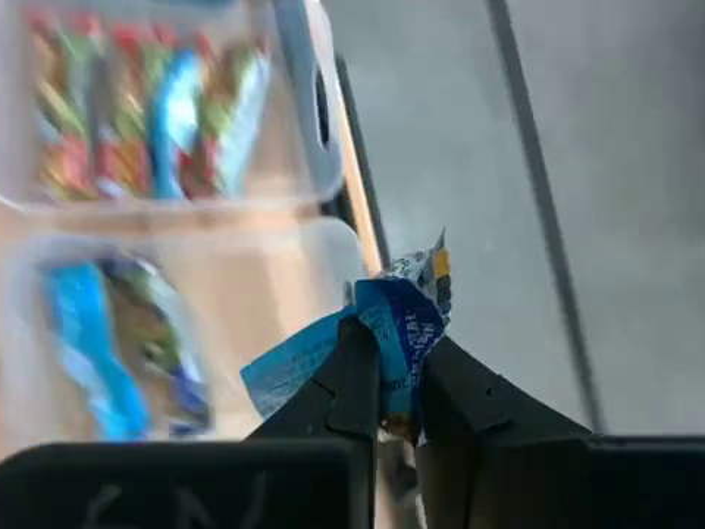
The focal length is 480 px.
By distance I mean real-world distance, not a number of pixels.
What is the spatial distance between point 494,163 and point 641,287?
0.796m

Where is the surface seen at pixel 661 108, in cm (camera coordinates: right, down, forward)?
(122.2, -61.8, 186.4)

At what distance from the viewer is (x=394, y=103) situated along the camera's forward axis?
4.469 feet

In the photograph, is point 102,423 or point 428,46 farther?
point 428,46

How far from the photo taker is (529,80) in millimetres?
1579

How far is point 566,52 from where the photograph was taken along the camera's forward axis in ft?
5.446

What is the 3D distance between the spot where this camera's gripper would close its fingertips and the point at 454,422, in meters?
0.043

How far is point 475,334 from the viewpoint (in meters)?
1.430

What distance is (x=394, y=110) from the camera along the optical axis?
4.463 ft

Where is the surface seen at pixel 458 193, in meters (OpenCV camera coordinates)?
(0.317, -0.213, 1.428)

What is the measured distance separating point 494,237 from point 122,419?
133.0cm

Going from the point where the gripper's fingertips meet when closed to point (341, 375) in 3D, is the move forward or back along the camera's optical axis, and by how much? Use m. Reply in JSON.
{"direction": "back", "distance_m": 0.033}

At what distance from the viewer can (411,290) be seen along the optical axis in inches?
3.85

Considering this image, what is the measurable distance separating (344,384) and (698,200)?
7.740 ft

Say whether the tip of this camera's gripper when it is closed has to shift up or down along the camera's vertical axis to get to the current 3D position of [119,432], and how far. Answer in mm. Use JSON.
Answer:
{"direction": "down", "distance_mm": 83}

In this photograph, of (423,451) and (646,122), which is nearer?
(423,451)

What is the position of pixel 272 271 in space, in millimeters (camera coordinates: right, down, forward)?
(-60, 5, 363)

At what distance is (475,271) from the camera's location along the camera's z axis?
1.439 metres

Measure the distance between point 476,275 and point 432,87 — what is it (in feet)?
1.888

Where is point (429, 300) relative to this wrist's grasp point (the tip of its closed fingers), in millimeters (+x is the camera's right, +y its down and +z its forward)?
(4, -11, -11)

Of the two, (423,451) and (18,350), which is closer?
(423,451)

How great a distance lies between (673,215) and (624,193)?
29.1 centimetres

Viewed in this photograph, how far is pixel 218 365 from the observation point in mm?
342

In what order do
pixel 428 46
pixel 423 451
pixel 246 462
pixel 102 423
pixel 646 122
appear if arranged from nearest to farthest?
1. pixel 246 462
2. pixel 423 451
3. pixel 102 423
4. pixel 428 46
5. pixel 646 122

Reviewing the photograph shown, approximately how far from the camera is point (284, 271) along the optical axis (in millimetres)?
367

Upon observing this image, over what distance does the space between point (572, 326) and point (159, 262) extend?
155.7 centimetres

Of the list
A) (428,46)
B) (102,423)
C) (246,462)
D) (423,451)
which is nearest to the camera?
(246,462)
